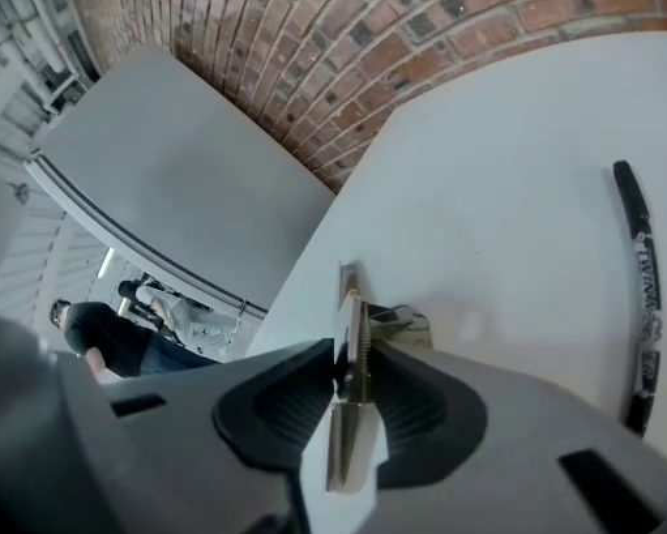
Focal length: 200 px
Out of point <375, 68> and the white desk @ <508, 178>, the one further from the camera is point <375, 68>.
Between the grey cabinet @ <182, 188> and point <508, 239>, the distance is 26.5 inches.
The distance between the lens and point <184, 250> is 19.2 inches.
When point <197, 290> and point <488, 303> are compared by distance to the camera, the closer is point <488, 303>.
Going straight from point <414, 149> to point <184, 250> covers 23.6 inches.
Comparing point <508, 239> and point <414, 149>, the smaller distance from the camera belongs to point <508, 239>.
